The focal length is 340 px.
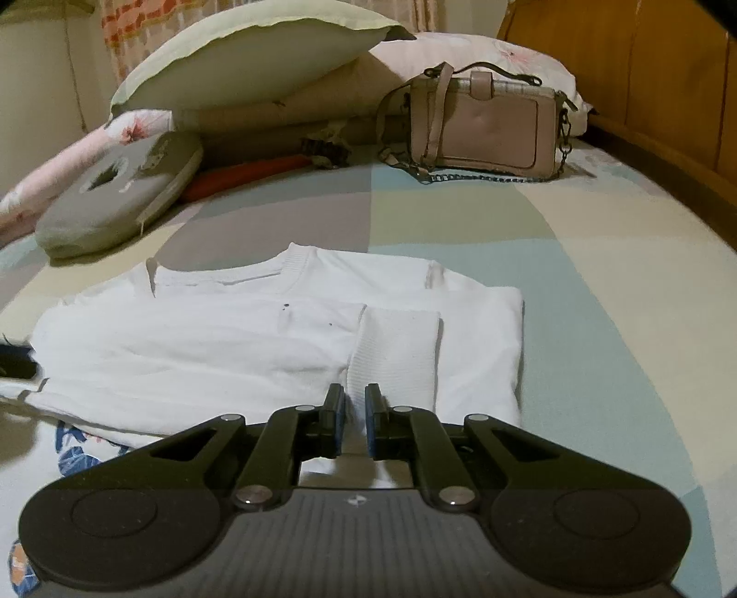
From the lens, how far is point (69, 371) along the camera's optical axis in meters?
0.176

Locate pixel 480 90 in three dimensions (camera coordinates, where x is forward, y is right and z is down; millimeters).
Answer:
(351, 159, -290)

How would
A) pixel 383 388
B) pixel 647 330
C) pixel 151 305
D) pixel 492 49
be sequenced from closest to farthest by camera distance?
pixel 383 388 < pixel 647 330 < pixel 151 305 < pixel 492 49

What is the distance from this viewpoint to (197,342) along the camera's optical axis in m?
0.195

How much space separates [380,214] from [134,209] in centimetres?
33.3

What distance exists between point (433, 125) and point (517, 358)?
1.189 feet

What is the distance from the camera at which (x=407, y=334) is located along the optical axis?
169 millimetres

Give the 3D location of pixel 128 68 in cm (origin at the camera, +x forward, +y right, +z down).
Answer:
(153.9, -162.2, -176.6)

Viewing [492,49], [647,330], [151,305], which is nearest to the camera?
[647,330]

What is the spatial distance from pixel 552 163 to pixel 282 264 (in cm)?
35.9

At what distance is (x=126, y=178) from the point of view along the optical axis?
414mm

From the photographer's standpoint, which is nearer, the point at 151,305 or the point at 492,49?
the point at 151,305

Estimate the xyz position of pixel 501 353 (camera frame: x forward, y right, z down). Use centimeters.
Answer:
(16.4, 7.4, 1.9)

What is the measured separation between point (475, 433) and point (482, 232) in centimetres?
24.2

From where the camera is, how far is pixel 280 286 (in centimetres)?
24.5

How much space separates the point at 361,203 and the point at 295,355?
9.37 inches

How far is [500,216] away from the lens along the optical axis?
30.4 centimetres

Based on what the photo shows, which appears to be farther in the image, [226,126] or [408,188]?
[226,126]

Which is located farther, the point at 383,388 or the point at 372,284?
the point at 372,284

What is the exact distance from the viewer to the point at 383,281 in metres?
0.230

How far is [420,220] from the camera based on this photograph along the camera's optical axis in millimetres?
309

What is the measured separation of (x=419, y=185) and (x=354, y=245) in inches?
5.94

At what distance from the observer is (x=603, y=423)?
13.3 centimetres
